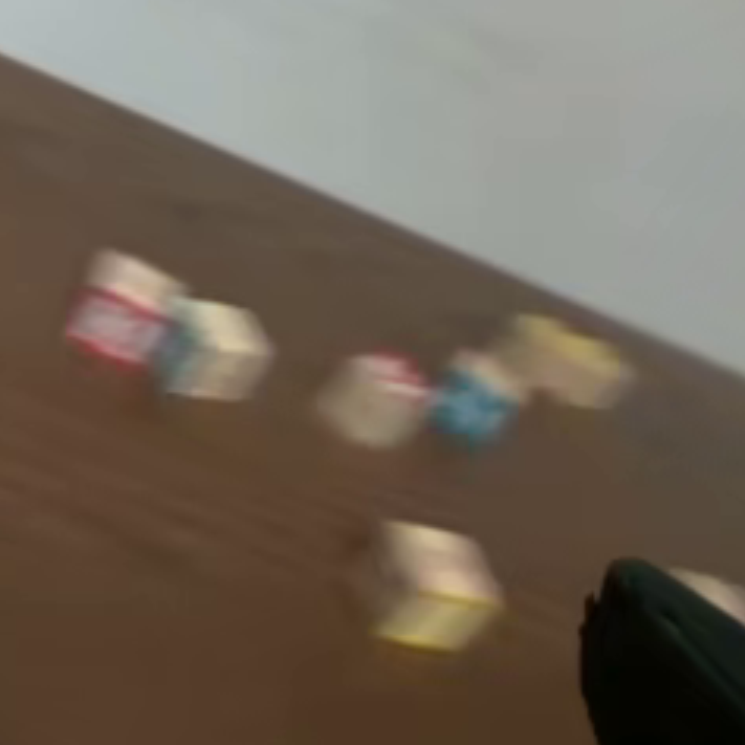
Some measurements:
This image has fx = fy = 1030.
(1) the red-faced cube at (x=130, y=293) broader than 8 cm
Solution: No
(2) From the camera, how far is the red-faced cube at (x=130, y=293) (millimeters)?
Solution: 414
